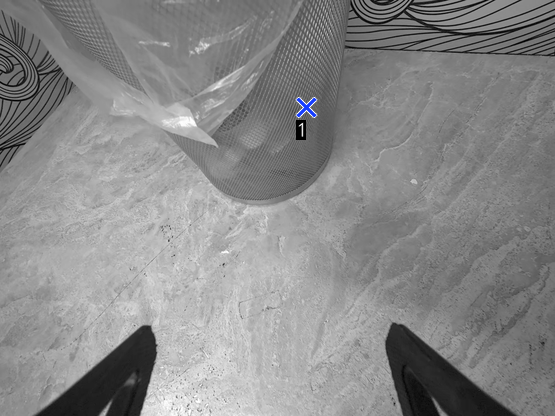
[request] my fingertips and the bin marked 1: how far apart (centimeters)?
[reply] About 18.5 centimeters
